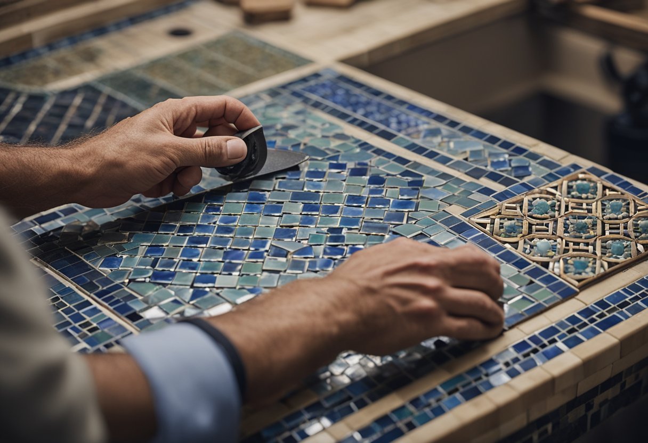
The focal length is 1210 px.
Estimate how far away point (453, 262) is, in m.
0.785
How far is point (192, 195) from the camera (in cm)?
97.5
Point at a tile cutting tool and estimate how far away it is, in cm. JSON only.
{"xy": [260, 158], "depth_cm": 98.8}
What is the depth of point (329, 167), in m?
0.997
